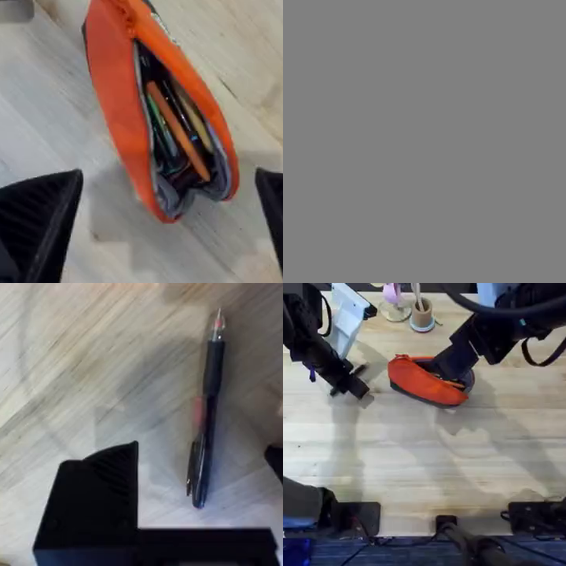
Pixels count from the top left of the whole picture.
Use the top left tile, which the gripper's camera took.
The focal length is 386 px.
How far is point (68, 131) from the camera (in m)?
0.406
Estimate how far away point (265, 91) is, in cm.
41.9
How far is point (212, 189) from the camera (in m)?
0.379
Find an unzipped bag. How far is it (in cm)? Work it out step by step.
Pixel: (137, 110)
Endpoints: (104, 116), (199, 76)
Apparent span = sqrt((199 - 104)^2 + (116 - 76)^2) = 103 px
Actual span ≈ 9.5 cm
Distance = focal length * actual span / apparent span = 386 * 9.5 / 103 = 35.6 cm
